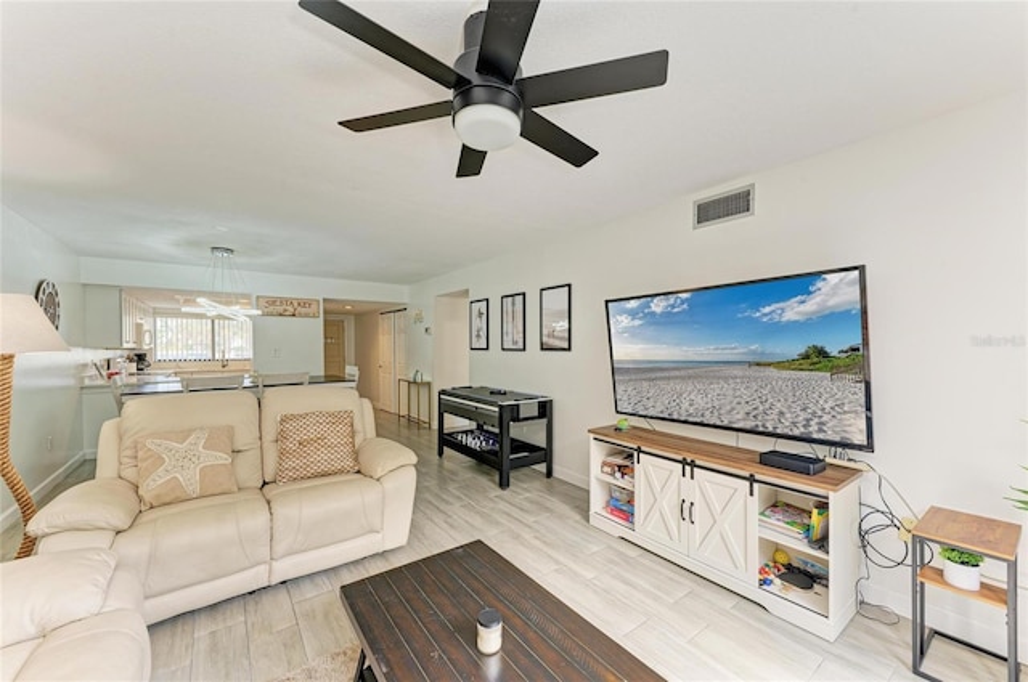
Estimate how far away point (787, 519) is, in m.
2.205
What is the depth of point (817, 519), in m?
2.051
